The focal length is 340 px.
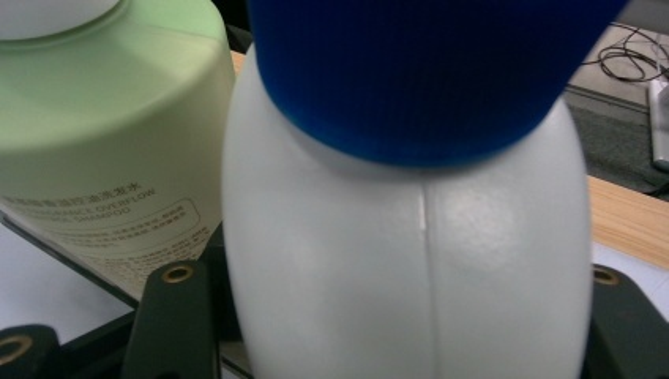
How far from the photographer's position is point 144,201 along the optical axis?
0.092m

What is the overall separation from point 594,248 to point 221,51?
0.303 meters

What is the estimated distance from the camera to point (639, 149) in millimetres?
1212

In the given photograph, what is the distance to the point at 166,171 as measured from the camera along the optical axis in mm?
90

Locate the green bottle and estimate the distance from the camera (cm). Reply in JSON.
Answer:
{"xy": [101, 135], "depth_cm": 7.3}

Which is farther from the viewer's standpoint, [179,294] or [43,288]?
[43,288]

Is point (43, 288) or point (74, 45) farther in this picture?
point (43, 288)

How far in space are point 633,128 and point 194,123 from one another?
1.667m

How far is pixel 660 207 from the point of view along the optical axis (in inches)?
12.29

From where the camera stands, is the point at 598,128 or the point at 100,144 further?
the point at 598,128

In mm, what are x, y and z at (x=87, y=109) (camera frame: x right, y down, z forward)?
(-53, -17, 73)

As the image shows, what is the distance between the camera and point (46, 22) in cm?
7.3

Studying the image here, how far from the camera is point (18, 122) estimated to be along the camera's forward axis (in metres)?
0.070

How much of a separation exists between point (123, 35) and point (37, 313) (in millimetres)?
235

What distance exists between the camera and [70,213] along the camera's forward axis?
86 millimetres

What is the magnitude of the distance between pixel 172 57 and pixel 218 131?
22mm

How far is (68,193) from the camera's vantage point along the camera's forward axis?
0.264 feet

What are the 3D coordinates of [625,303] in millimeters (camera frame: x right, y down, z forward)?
(59, 23, 69)
